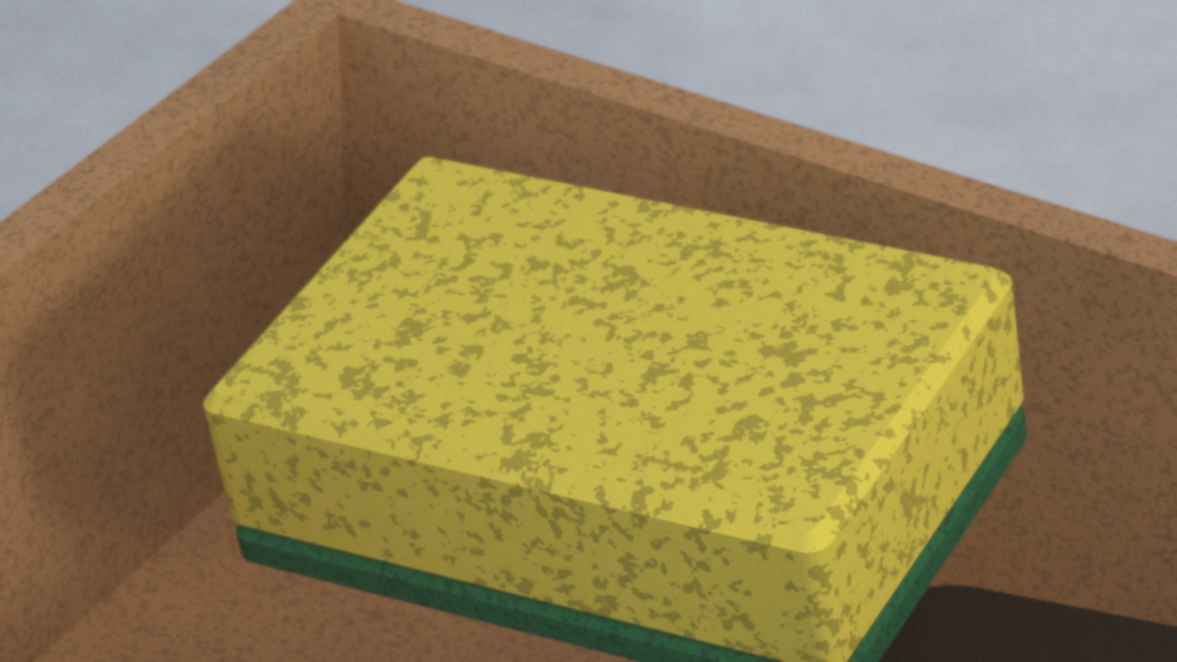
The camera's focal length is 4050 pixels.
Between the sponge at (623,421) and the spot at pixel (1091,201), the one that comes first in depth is the sponge at (623,421).
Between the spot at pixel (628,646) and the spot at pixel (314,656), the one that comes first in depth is the spot at pixel (628,646).
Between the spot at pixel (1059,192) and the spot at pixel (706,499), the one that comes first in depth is the spot at pixel (706,499).
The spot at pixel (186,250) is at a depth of 63.1 centimetres.
